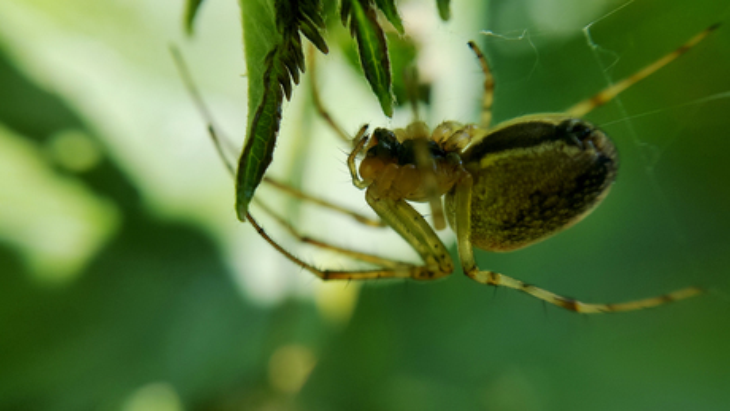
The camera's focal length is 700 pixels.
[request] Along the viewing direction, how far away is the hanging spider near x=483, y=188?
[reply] 0.7in
